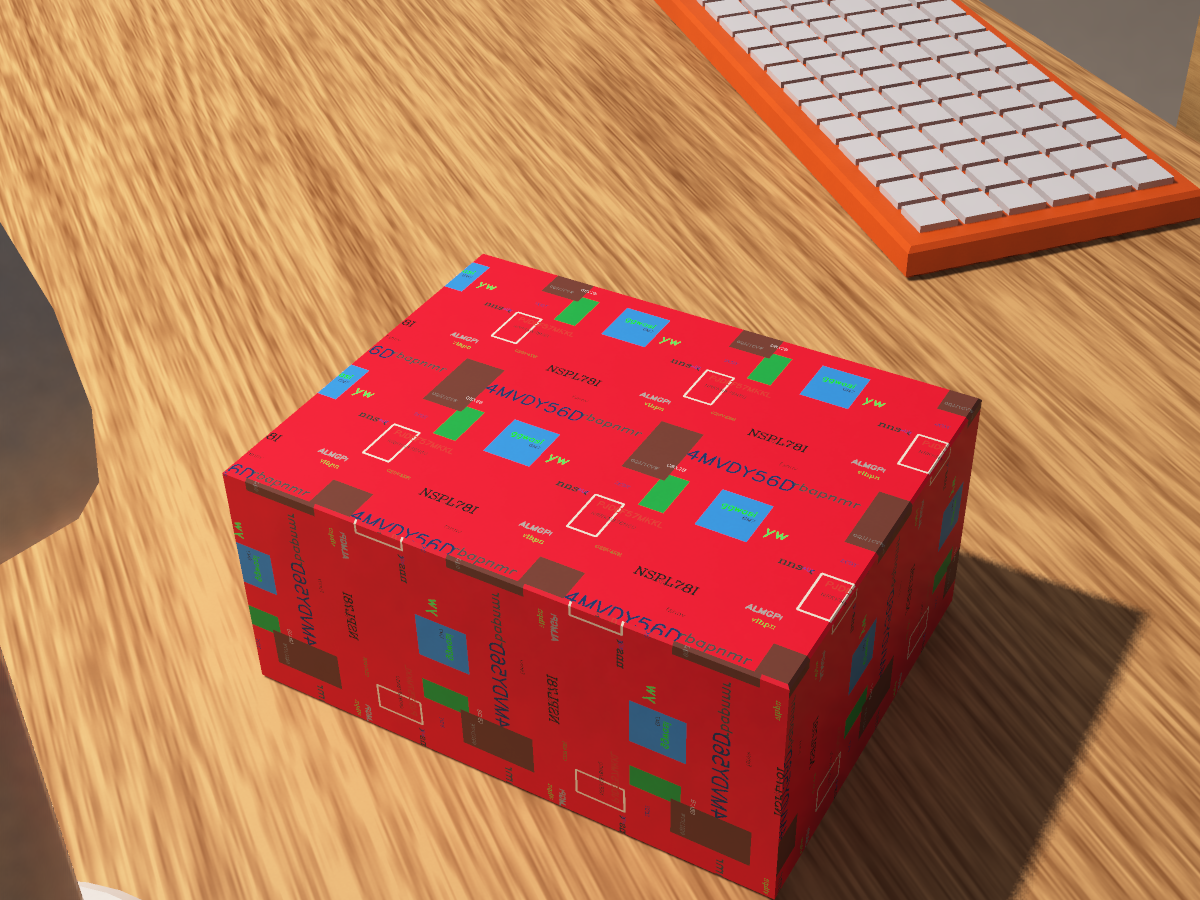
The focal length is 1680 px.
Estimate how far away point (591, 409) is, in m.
0.452
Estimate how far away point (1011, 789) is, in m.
0.442
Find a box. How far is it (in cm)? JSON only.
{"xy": [611, 555], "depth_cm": 40.5}
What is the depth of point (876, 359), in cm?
59.9
